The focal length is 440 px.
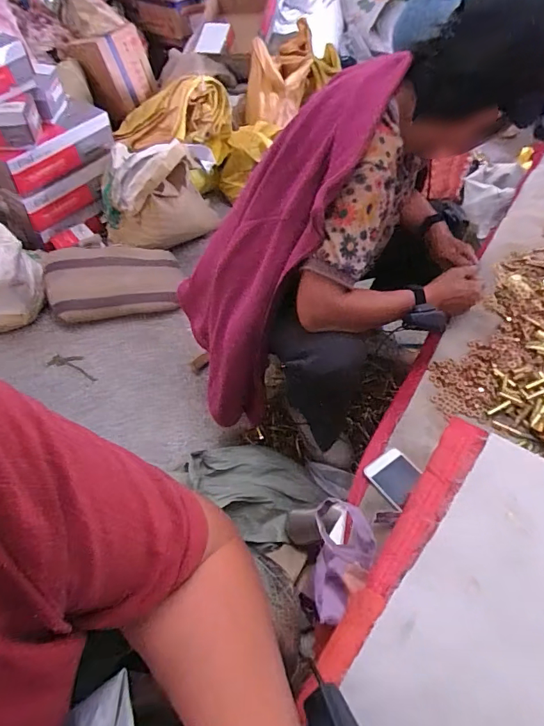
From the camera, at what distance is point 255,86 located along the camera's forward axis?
1.800 m

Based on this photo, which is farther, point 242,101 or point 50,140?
point 242,101

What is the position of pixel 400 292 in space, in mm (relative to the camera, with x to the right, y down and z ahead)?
(220, -120, 760)

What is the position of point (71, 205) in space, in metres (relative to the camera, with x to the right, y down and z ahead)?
(-0.702, -0.549, 1.554)

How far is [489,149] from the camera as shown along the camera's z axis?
2.440 meters

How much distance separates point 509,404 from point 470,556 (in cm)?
41.7

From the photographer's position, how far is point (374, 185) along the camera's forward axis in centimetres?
66.7

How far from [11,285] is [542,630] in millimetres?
1410

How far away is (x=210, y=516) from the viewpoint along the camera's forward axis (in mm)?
373

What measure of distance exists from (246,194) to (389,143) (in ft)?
0.960

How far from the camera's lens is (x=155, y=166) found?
1358 millimetres

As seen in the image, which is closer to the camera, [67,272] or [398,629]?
[398,629]

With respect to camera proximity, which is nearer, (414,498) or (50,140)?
(414,498)

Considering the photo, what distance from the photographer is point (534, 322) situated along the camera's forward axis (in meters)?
0.846

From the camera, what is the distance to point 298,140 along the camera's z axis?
0.731 m

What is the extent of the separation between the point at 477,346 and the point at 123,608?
73.1 cm

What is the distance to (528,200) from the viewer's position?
118.4 centimetres

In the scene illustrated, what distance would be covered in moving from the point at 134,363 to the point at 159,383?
115 mm

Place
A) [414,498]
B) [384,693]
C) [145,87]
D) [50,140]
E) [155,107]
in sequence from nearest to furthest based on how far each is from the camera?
[384,693] < [414,498] < [50,140] < [155,107] < [145,87]

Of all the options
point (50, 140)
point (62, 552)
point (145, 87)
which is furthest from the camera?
point (145, 87)

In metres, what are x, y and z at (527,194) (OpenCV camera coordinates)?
(0.697, -0.460, 1.211)

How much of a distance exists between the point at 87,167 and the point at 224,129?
566 millimetres

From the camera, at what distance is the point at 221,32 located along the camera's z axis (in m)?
1.991
